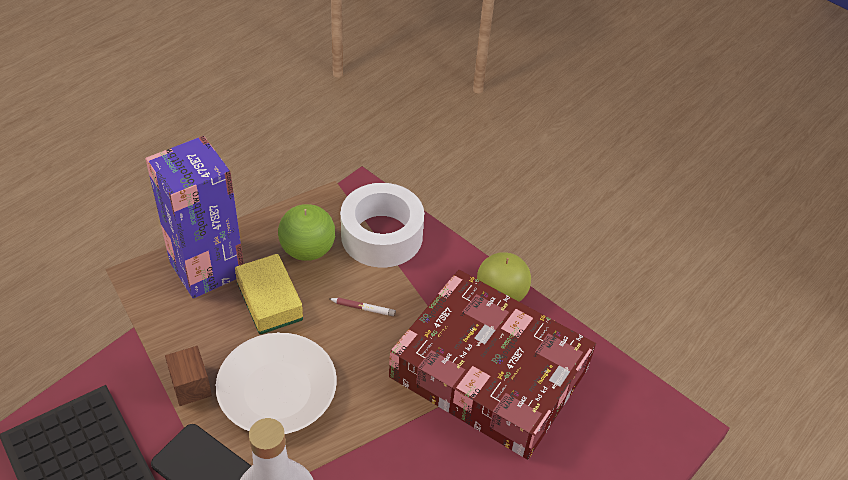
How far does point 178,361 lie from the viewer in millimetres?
1172

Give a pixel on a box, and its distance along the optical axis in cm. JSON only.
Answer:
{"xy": [197, 214], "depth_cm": 118.4}

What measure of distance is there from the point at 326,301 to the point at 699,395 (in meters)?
1.04

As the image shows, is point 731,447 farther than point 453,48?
No

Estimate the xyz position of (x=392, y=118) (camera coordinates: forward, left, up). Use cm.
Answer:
(253.0, 8.2, 31.5)

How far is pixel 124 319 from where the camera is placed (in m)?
2.08

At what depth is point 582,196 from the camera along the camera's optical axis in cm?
238.2

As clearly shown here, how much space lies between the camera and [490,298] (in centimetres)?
123.9

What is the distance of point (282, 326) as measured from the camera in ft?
4.14

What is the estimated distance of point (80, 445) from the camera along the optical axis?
112.8 cm

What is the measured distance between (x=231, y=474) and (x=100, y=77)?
5.697 ft

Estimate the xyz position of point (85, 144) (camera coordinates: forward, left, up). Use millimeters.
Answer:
(2413, 837, 236)

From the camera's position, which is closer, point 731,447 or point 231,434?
point 231,434

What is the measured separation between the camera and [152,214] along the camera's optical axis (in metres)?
2.27

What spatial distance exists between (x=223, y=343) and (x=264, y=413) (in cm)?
12.1

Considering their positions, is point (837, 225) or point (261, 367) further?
point (837, 225)

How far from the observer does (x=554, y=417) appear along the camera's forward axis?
3.890ft

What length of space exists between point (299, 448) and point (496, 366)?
0.831 ft
